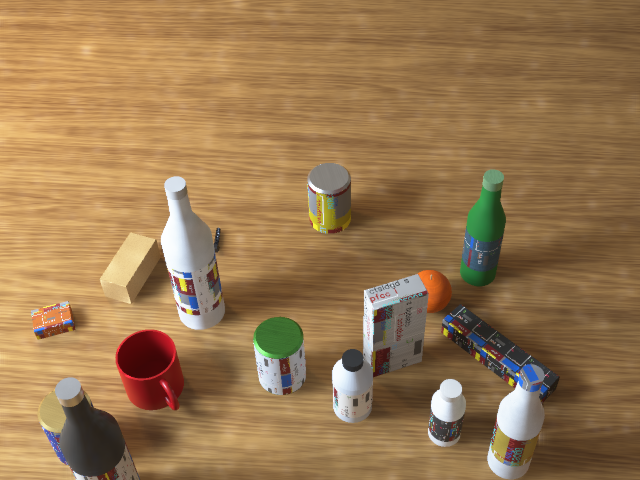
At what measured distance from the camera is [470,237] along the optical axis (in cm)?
144.8

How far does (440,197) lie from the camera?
5.434ft

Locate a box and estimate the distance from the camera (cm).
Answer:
(493,349), 139.8 cm

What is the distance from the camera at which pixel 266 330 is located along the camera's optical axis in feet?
4.408

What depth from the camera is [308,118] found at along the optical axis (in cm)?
180.4

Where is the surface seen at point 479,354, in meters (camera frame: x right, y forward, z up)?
(0.247, 1.414, -0.177)

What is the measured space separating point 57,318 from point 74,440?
399 mm

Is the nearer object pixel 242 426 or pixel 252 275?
pixel 242 426

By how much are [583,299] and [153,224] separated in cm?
75.4

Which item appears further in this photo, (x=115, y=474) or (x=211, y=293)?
(x=211, y=293)

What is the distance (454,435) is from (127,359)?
1.655 feet

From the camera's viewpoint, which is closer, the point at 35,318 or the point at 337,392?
the point at 337,392

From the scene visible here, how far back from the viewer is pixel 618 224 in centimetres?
160.3

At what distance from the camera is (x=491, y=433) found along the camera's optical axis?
4.418 feet

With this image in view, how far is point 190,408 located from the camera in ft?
4.553

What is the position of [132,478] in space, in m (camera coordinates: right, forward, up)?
(-0.252, 1.225, -0.320)

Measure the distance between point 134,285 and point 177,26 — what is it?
74.0 cm

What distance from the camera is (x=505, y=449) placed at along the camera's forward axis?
1.242 metres
